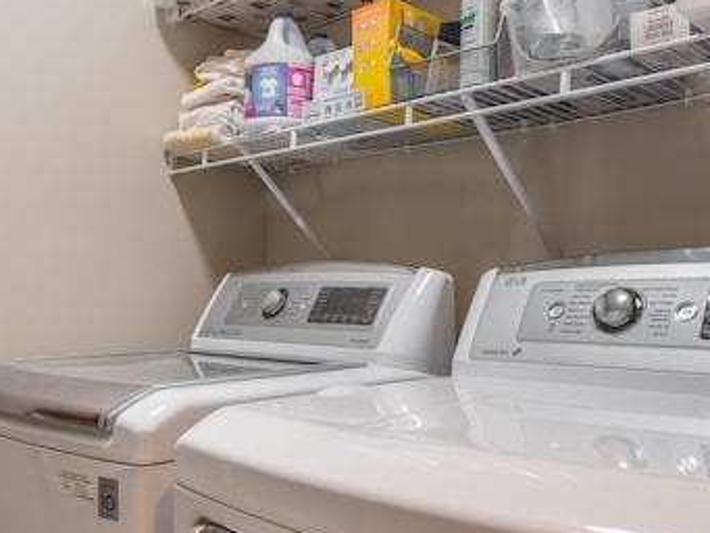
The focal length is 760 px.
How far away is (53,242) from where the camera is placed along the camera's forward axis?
5.38ft

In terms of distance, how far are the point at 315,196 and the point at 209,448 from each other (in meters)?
1.19

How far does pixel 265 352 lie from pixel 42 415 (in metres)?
0.53

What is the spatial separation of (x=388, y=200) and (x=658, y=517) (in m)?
1.30

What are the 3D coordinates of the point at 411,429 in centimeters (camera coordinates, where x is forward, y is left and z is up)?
(73, -6, -16)

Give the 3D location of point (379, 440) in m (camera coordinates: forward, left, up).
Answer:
(0.68, -0.02, -0.16)

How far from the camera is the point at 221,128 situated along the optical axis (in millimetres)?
1647

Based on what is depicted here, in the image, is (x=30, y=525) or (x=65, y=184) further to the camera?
(x=65, y=184)

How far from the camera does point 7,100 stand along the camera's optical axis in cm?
160

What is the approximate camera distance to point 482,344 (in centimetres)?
115

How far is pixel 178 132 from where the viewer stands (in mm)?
1761

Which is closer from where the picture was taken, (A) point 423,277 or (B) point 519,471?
(B) point 519,471

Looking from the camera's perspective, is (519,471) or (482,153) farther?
(482,153)

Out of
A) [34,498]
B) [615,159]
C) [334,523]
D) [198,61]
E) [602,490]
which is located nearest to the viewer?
[602,490]

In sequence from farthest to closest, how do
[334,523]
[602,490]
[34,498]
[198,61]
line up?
[198,61] → [34,498] → [334,523] → [602,490]

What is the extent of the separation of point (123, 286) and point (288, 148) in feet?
1.66

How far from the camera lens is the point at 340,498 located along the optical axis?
62 cm

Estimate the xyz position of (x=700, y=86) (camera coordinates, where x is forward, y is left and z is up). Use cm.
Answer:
(119, -54, 28)

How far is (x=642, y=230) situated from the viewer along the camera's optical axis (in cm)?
130

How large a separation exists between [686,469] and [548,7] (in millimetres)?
757

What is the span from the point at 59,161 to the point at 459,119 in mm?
877

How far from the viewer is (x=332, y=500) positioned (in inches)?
24.7

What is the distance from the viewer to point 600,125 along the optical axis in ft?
4.49
